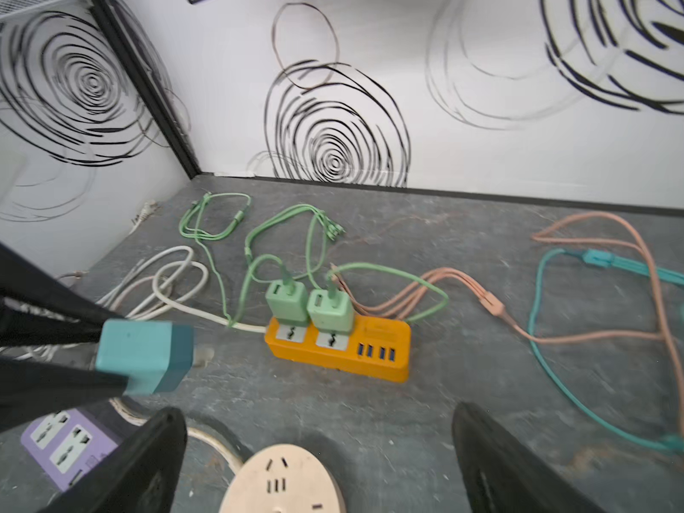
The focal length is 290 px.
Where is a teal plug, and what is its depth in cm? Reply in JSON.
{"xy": [144, 355], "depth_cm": 14.7}
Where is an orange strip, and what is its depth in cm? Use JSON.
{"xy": [338, 351], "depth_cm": 29.6}
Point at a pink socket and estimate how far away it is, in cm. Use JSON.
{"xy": [283, 482], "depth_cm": 23.4}
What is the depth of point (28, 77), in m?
0.510
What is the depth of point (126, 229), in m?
0.686
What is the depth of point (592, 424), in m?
0.232
